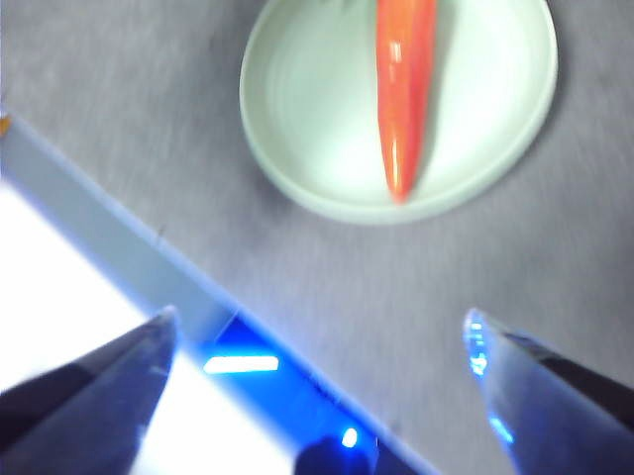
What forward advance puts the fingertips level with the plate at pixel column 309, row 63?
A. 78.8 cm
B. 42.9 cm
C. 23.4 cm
C
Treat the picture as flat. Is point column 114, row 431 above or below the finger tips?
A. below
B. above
A
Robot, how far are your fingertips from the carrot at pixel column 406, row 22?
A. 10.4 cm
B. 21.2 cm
B
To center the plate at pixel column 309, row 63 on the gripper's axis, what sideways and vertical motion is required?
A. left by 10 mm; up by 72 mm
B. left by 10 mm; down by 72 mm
A
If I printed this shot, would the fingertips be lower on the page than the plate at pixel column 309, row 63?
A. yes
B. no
A
